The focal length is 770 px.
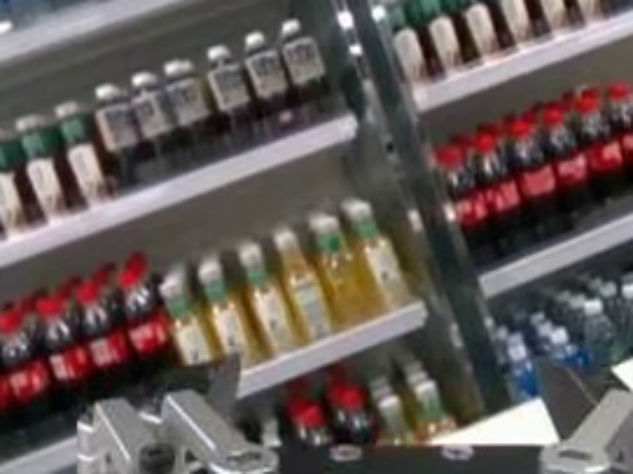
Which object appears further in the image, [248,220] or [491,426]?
[248,220]

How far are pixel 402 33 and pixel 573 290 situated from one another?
63.7 cm

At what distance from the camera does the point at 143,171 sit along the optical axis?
4.515 feet

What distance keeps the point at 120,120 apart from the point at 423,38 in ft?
1.862

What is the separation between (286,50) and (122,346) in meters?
0.594

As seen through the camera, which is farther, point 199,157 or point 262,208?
point 262,208

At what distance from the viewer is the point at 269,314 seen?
1.373 metres

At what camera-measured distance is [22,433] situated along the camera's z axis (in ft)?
4.461

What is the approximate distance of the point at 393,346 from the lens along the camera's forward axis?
1561 mm

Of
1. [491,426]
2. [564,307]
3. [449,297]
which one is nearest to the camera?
[491,426]

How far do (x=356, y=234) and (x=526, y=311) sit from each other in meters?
0.444

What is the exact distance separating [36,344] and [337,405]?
0.538 metres

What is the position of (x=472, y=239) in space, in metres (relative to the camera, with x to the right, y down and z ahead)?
(0.288, 0.003, 1.411)

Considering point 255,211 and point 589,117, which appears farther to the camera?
point 255,211

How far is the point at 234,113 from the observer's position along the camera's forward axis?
1375 mm

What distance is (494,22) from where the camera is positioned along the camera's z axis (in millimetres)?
1427

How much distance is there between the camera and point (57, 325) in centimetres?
135.2

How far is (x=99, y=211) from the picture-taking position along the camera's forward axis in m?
1.340

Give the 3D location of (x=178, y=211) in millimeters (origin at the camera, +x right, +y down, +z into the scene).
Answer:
(-288, -56, 1627)

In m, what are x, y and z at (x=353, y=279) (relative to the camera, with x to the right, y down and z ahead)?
(0.068, 0.074, 1.397)

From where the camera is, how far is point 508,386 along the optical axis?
4.342 feet

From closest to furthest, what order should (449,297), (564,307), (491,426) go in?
1. (491,426)
2. (449,297)
3. (564,307)

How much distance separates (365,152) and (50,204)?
22.03 inches
